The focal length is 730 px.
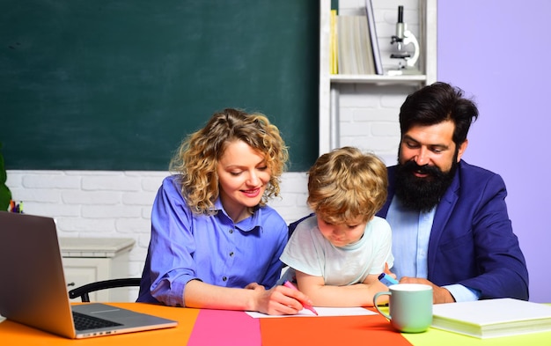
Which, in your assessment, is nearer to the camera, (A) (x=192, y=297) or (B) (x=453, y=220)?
(A) (x=192, y=297)

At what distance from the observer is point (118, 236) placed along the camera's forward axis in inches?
150

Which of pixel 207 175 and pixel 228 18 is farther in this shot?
pixel 228 18

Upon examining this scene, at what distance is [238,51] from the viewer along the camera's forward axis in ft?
12.4

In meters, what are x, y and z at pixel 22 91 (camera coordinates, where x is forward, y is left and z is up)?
(3.80, 1.31, 0.42)

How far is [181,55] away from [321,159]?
2.05 metres

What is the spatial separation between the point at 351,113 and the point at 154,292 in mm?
2049

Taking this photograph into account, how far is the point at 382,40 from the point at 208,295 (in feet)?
7.42

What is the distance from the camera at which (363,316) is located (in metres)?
1.73

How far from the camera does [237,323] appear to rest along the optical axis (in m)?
1.67

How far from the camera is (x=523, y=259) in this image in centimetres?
215

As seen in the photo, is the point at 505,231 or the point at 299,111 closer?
the point at 505,231

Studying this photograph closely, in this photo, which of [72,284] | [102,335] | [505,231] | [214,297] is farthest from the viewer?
[72,284]

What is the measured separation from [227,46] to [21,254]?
239 centimetres

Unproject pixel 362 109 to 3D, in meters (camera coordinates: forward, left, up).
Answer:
(3.77, -0.45, 0.33)

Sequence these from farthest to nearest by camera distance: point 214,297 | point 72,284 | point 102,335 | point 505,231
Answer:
point 72,284, point 505,231, point 214,297, point 102,335

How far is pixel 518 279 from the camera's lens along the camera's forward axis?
2.05 m

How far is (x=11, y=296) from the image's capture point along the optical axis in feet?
5.47

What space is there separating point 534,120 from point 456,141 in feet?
4.70

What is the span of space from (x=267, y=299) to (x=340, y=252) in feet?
0.92

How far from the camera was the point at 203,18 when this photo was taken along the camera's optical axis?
377 centimetres

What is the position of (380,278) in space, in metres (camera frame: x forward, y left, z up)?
(2.02, -0.29, -0.29)

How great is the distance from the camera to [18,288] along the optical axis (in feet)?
5.33
